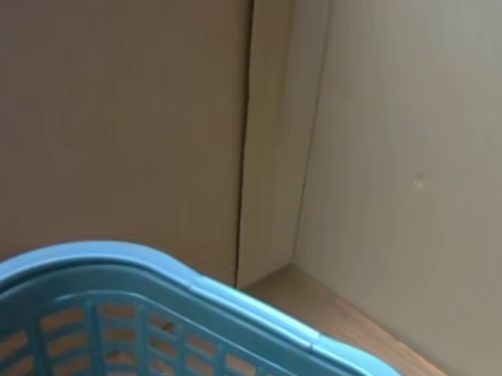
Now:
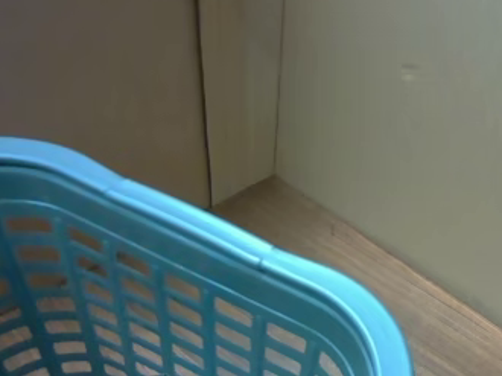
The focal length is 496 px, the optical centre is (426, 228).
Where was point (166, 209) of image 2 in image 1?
[235, 301]
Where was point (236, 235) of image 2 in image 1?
[291, 323]
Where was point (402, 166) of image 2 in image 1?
[411, 259]
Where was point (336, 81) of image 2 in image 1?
[356, 184]
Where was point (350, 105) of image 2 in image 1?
[367, 205]
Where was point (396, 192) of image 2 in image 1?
[405, 282]
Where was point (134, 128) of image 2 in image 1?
[181, 223]
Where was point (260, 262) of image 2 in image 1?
[311, 346]
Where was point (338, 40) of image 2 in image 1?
[360, 151]
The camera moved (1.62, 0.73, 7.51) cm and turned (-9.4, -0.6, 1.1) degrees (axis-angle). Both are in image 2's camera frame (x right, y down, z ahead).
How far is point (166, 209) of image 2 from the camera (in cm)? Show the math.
Same point in image 1: (235, 301)
Lens distortion: small
Corrected for the turn = (235, 301) rotated by (9.4, 0.6, -1.1) degrees = (244, 223)
Disparity in x = 244 − 166 = 78 px
Pixels from centre = 244 − 426 = -182 px
Depth = (focal length × move right − pixels from centre × move ahead) ÷ disparity = (496 × 1.62 − (-182) × 7.51) ÷ 78 = (803.52 − (-1366.82)) ÷ 78 = 2170.34 ÷ 78 = 27.8 cm
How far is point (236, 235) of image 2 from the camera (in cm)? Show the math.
Same point in image 1: (291, 323)
Lens distortion: small
Corrected for the turn = (291, 323) rotated by (9.4, 0.6, -1.1) degrees = (300, 243)
Disparity in x = 300 − 236 = 64 px
Pixels from centre = 300 − 426 = -126 px
Depth = (focal length × move right − pixels from centre × move ahead) ÷ disparity = (496 × 1.62 − (-126) × 7.51) ÷ 64 = (803.52 − (-946.26)) ÷ 64 = 1749.78 ÷ 64 = 27.3 cm
